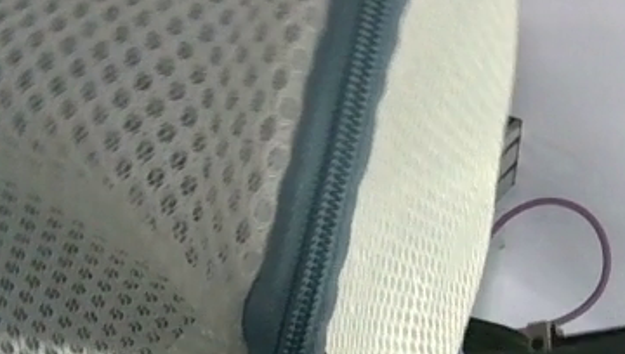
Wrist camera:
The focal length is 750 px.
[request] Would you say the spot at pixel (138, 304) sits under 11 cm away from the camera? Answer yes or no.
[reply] No
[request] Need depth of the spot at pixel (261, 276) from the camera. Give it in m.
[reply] 0.108
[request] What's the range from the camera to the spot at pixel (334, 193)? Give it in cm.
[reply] 10.5
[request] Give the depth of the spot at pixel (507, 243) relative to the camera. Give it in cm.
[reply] 81.0
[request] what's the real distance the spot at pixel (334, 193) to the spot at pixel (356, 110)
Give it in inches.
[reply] 0.5
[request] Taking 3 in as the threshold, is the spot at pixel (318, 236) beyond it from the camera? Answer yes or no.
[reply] Yes
